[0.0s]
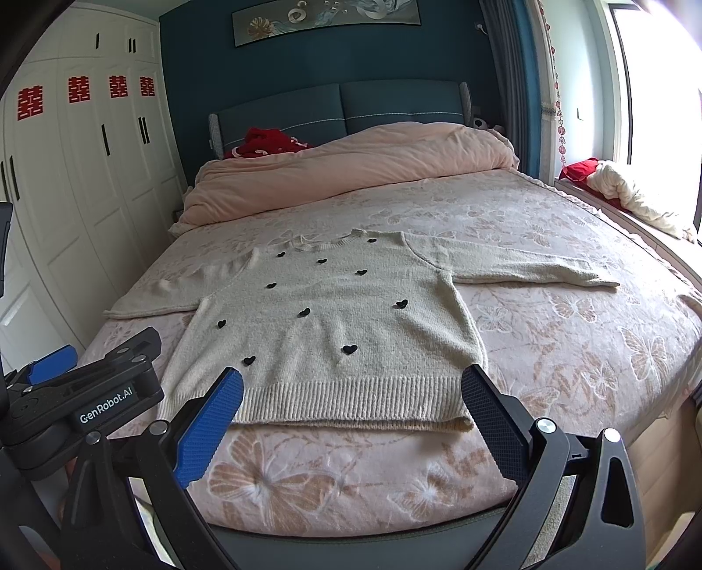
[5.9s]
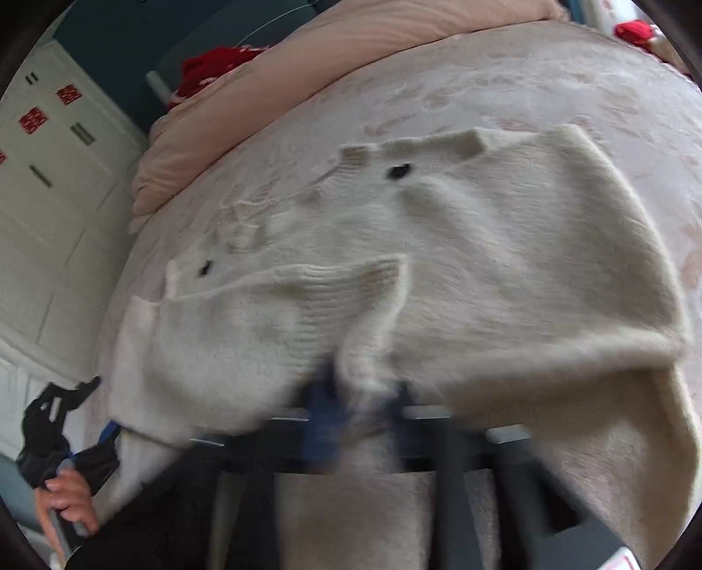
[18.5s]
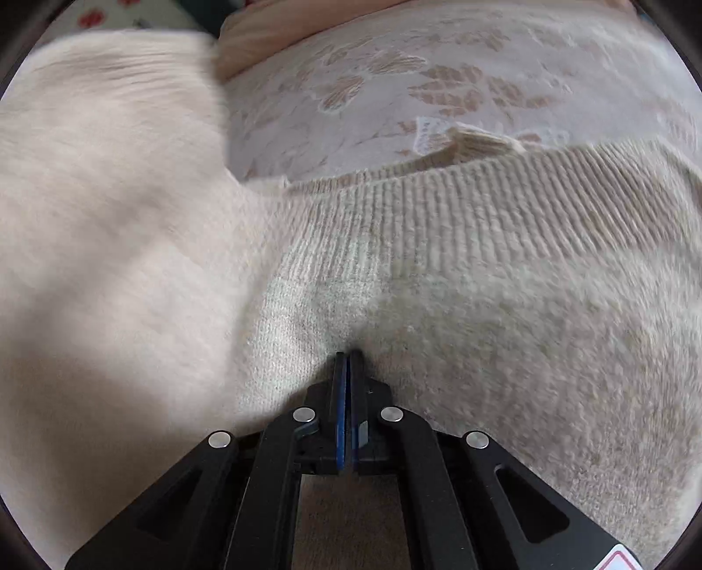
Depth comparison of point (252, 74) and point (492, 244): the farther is point (252, 74).
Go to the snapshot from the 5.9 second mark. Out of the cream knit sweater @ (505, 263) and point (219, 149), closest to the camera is the cream knit sweater @ (505, 263).
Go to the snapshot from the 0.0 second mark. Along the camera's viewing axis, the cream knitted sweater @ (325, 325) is 0.418 m out.
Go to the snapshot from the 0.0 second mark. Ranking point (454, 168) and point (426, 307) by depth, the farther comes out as point (454, 168).
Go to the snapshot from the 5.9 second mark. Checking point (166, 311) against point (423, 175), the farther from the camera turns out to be point (166, 311).
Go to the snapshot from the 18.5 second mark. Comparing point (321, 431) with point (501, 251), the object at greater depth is point (501, 251).
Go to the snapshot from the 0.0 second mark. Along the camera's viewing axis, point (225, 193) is 0.990 m out.
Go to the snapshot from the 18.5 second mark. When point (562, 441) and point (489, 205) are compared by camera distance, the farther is point (489, 205).
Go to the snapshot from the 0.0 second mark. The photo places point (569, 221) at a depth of 0.660 m.
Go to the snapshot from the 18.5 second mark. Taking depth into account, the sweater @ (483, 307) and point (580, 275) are 0.049 m apart.
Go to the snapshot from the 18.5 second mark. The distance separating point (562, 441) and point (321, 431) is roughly 0.086 m.
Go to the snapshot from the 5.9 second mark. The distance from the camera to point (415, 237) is 0.159 m.
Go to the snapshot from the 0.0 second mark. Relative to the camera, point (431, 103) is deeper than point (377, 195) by 0.587 m.
